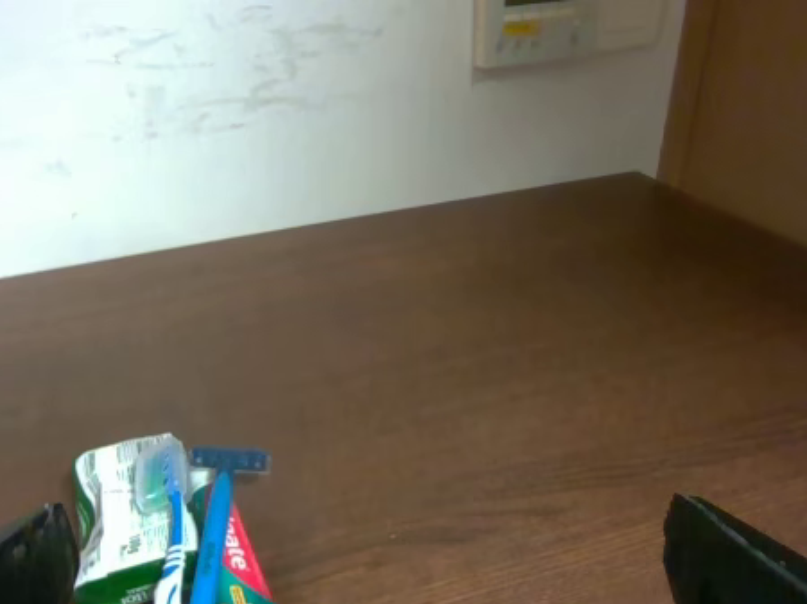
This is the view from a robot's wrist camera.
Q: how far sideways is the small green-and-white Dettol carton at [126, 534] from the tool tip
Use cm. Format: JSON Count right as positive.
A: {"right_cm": -10.5}
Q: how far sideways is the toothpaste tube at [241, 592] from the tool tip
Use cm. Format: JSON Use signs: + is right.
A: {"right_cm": -4.9}
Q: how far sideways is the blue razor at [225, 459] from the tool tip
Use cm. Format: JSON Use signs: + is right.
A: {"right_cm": -6.9}
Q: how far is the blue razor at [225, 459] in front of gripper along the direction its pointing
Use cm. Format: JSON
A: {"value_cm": 17.5}
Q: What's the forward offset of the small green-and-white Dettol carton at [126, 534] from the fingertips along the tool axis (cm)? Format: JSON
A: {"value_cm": 12.9}
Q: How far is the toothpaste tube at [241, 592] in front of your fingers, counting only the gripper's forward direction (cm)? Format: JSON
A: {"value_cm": 10.7}
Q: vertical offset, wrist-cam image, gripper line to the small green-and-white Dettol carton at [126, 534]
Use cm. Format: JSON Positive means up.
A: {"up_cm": -12.9}
